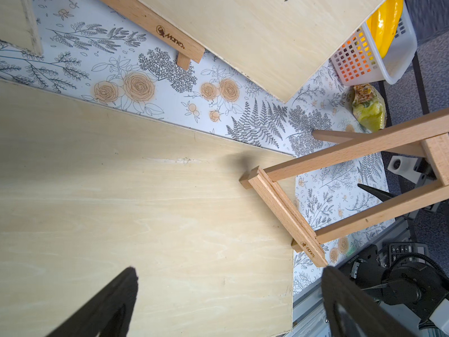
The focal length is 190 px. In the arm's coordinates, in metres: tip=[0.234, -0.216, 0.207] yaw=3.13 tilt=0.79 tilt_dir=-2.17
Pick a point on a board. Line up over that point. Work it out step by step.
Board: at (92, 190)
Spot straight below the gripper: (160, 228)
Error right in the picture ~ -0.080 m
Error up in the picture ~ 0.047 m
Picture right, in the arm's axes = (cos(yaw), sin(yaw)) = (cos(3.13), sin(3.13)) = (-1.000, 0.012)
Picture up, in the arm's axes = (-sin(yaw), cos(yaw)) = (-0.012, -1.000)
Move = error right * picture right + error up * picture up = -0.080 * (-1.000, 0.012) + 0.047 * (-0.012, -1.000) = (0.079, -0.048) m
New position = tip + move = (0.234, -0.216) + (0.079, -0.048) = (0.313, -0.264) m
Length of the move = sqrt(0.079**2 + (-0.048)**2) = 0.092 m
Already lined up (within 0.02 m)? 0.092 >= 0.02, so no
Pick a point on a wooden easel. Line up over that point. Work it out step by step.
Wooden easel: at (419, 137)
Spot straight below the gripper: (160, 228)
Error right in the picture ~ 0.223 m
Error up in the picture ~ 0.095 m
Picture right, in the arm's axes = (cos(yaw), sin(yaw)) = (cos(3.13), sin(3.13)) = (-1.000, 0.012)
Picture up, in the arm's axes = (-sin(yaw), cos(yaw)) = (-0.012, -1.000)
Move = error right * picture right + error up * picture up = 0.223 * (-1.000, 0.012) + 0.095 * (-0.012, -1.000) = (-0.224, -0.092) m
New position = tip + move = (0.234, -0.216) + (-0.224, -0.092) = (0.010, -0.308) m
Length of the move = sqrt((-0.224)**2 + (-0.092)**2) = 0.242 m
Already lined up (within 0.02 m)? 0.242 >= 0.02, so no
